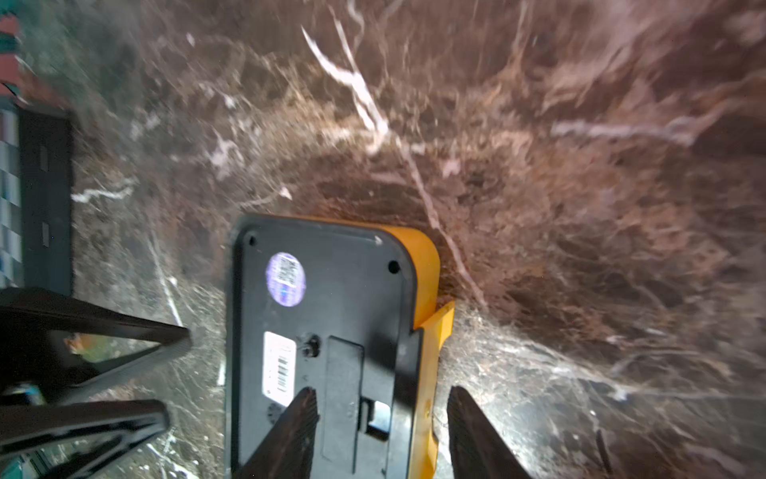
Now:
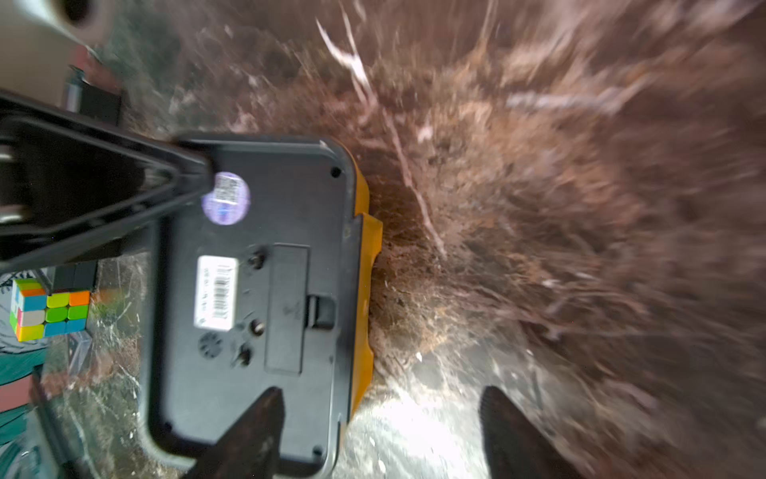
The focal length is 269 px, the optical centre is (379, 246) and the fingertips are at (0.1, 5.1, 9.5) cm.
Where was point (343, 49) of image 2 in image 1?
[339, 65]
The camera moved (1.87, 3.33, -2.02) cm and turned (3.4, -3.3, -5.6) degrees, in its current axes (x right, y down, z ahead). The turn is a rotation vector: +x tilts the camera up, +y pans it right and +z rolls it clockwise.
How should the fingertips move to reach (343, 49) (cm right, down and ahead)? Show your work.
Same point in image 1: (339, 65)
Lens distortion: small, but non-square pixels can throw off triangulation
Depth by eye ≈ 17.1 cm
Right of the camera ≈ -2.3 cm
Down from the camera ≈ -11.7 cm
From the fingertips = (right, down, depth) - fingertips = (-2.3, -11.7, 17.1) - (0.1, 5.1, 9.5) = (-2.4, -16.8, 7.6) cm
Between the fingers? no
